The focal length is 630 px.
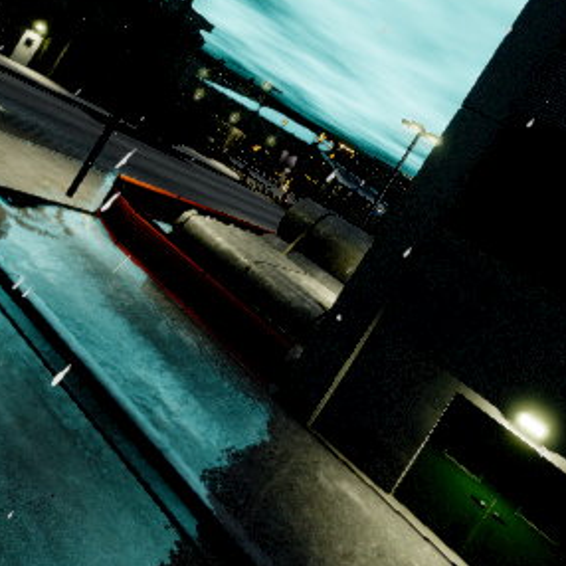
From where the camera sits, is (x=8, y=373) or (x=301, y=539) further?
(x=301, y=539)

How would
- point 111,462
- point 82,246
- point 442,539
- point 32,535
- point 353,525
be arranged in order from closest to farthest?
point 32,535 → point 111,462 → point 353,525 → point 442,539 → point 82,246

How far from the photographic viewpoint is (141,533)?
27.2 feet

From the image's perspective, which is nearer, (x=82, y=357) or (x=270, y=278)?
(x=82, y=357)

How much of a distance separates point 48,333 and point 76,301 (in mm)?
2868

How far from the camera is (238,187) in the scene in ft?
188

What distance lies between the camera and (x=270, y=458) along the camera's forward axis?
40.7 feet

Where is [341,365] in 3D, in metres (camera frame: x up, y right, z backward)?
(-1.60, 1.18, -14.09)

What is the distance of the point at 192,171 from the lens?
46973 mm

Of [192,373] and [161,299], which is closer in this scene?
[192,373]

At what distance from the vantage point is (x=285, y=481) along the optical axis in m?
12.1

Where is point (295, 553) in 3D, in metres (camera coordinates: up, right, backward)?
(-3.93, 0.14, -10.55)

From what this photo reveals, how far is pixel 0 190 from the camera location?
1570cm

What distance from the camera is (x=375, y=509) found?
12.9 m

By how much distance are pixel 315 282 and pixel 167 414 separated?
29.7ft

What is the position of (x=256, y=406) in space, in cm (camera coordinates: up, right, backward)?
(-241, -61, -1376)

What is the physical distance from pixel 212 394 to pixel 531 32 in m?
9.95

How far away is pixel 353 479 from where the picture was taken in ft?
44.3

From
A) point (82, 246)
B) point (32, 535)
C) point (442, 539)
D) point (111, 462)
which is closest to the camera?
point (32, 535)

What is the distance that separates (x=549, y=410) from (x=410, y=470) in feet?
9.64

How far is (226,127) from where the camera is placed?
66.8 m

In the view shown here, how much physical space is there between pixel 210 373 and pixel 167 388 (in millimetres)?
1499

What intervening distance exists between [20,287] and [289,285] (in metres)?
7.33
